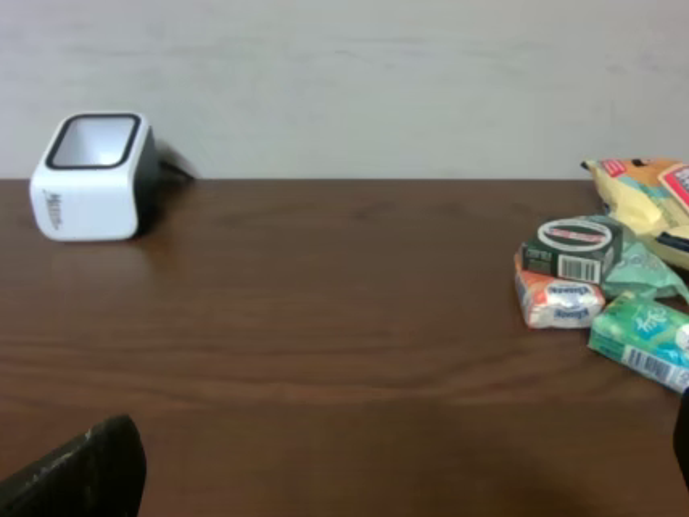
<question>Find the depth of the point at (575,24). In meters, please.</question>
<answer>0.529 m.</answer>
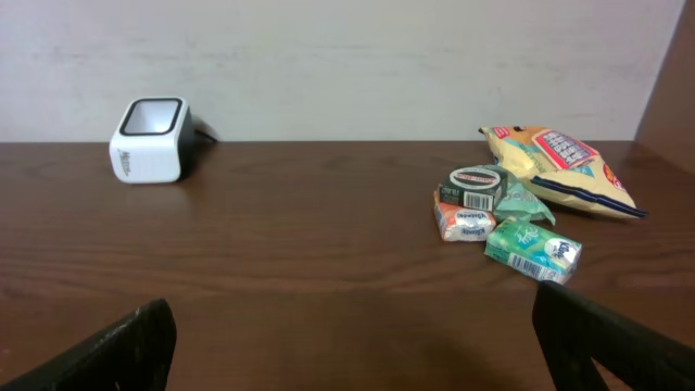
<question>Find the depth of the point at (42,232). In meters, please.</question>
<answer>0.390 m.</answer>
